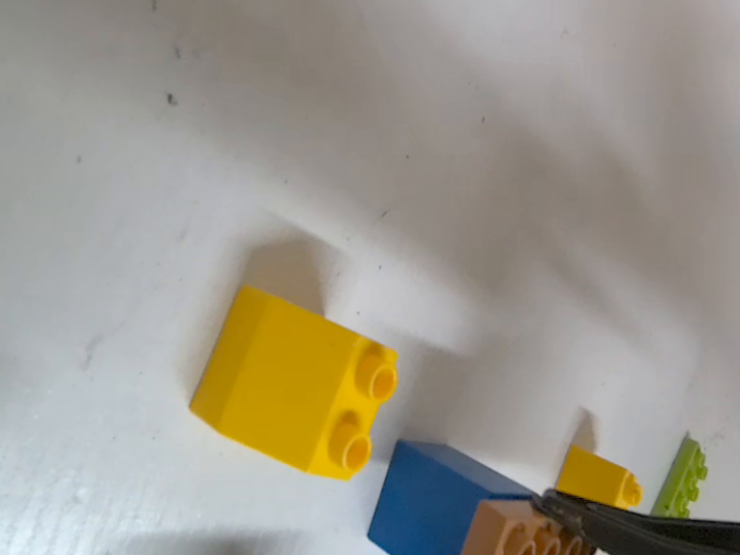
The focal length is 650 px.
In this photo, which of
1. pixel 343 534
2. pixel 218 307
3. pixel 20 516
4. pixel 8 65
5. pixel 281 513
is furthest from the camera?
pixel 343 534

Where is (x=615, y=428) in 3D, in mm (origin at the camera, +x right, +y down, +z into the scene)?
(132, 75, 352)

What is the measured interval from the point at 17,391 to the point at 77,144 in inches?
1.82

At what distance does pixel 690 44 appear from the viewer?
1.049ft

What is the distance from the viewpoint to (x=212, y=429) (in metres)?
0.16

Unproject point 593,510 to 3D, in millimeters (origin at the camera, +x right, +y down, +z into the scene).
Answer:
(69, 67, 204)

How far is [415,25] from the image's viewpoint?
18.1cm

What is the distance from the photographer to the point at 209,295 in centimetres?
15.3

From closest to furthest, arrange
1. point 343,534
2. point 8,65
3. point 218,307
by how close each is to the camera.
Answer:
point 8,65 < point 218,307 < point 343,534

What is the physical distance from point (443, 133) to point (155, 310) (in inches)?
4.00

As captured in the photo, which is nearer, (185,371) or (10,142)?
(10,142)

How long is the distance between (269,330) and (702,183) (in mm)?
314

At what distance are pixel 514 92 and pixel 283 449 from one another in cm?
13.9

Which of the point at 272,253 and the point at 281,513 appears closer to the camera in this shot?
the point at 272,253

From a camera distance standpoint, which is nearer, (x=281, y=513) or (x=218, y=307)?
(x=218, y=307)

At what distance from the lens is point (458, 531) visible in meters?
0.20

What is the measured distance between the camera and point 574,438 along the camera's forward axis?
0.31m

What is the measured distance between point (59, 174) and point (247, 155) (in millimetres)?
42

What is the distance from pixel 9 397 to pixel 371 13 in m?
0.12

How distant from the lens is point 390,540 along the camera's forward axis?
8.39 inches

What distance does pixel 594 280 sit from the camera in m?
0.30

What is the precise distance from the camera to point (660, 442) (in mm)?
408

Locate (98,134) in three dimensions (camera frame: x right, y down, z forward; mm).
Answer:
(-53, -27, 127)
